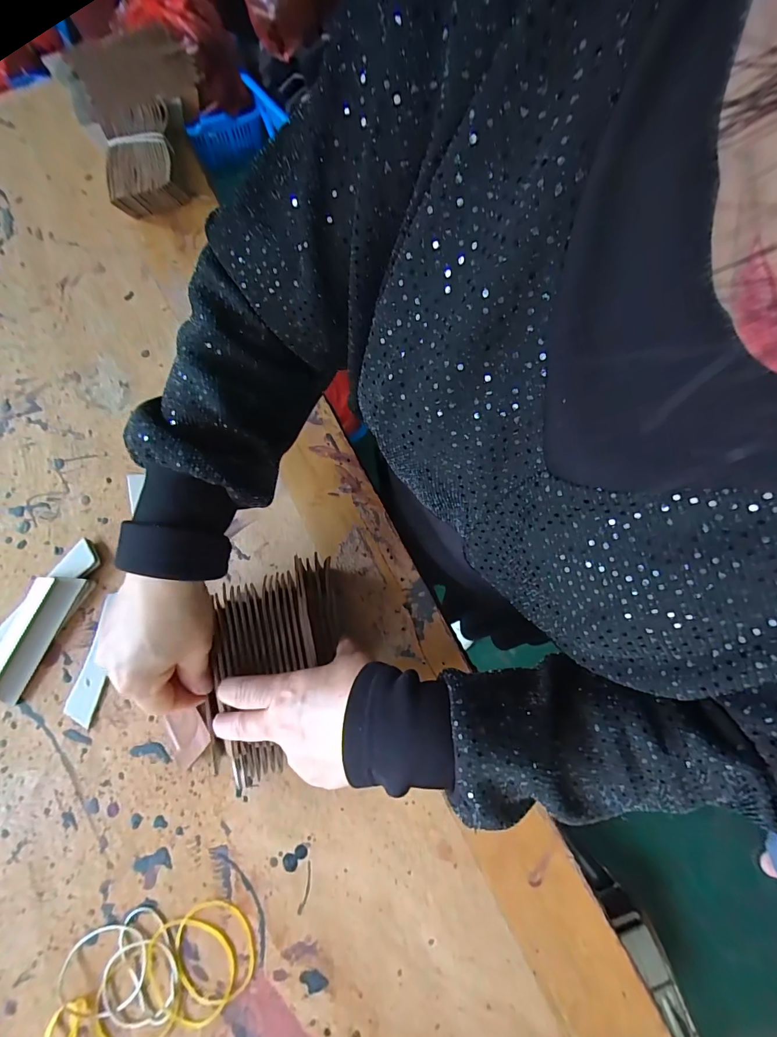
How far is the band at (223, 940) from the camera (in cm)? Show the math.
Opposite edges: (216, 899), (216, 1009)
Physical span ≈ 8.1 cm
Span in the image = 1009 - 899 = 110 px
Focal length ≈ 410 px
Distance from the camera = focal length × physical span / span in the image = 410 × 8.1 / 110 = 30.2 cm
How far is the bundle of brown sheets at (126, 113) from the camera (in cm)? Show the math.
Opposite edges: (139, 29), (139, 218)
Physical span ≈ 21.7 cm
Span in the image = 218 - 29 = 189 px
Distance from the camera = focal length × physical span / span in the image = 410 × 21.7 / 189 = 47.1 cm
